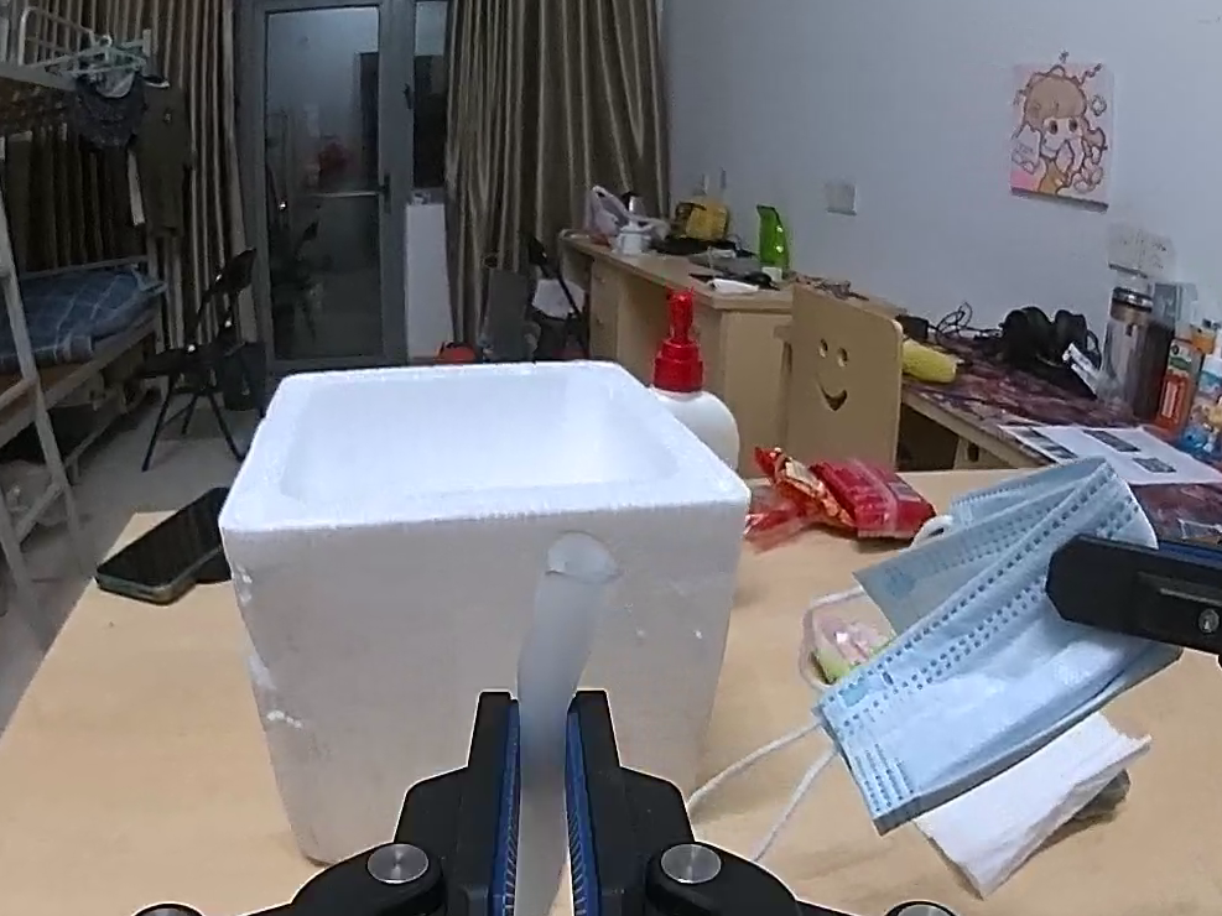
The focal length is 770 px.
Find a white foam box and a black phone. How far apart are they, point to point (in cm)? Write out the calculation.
White foam box: at (484, 573), depth ~ 24.0 cm
Black phone: at (169, 548), depth ~ 51.7 cm
Gap in the image plane ~ 25.5 cm
Depth gap = 51.7 - 24.0 = 27.7 cm
Straight-line distance = sqrt(gap in the image plane**2 + depth gap**2) = sqrt(25.5**2 + 27.7**2) = 37.7 cm
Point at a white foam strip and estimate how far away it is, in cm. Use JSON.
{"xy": [552, 747], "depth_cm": 11.8}
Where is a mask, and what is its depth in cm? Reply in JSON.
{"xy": [979, 648], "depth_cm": 15.1}
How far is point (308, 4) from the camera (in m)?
3.062
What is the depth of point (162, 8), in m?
2.721
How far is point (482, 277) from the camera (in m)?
3.518
